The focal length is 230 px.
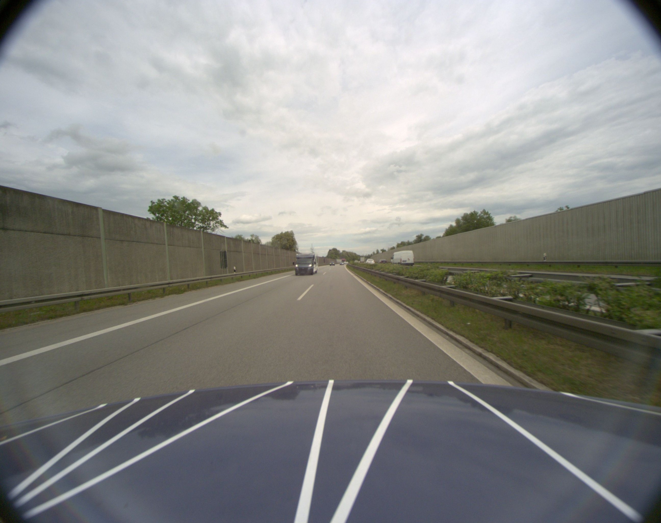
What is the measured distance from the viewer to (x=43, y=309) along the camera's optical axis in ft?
21.9

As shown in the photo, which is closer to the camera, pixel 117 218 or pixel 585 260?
pixel 117 218

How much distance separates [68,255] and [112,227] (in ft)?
7.74

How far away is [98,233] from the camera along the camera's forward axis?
34.2 feet

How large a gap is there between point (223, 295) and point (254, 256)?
59.5 ft

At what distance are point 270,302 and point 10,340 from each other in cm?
653

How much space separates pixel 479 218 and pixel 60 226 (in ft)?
270

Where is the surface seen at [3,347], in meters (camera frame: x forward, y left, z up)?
(5.03, 7.12, -1.79)

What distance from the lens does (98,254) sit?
34.0 feet

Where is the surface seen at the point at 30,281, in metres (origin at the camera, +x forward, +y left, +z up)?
(8.00, 10.39, -0.61)

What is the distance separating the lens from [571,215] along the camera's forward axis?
1701cm

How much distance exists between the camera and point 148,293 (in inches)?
455

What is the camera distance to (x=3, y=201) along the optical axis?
748cm

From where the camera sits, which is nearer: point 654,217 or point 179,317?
point 179,317

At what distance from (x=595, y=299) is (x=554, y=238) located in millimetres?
20380

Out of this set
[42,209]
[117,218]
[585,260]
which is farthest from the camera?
[585,260]

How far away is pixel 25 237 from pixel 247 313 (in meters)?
8.10

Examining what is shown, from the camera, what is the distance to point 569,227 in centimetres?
1724

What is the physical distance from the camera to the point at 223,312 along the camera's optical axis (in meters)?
8.02

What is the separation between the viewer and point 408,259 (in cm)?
3168

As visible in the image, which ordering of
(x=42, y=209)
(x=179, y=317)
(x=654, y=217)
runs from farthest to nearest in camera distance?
(x=654, y=217)
(x=42, y=209)
(x=179, y=317)

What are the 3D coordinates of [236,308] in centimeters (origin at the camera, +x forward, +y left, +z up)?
(856, 352, -163)
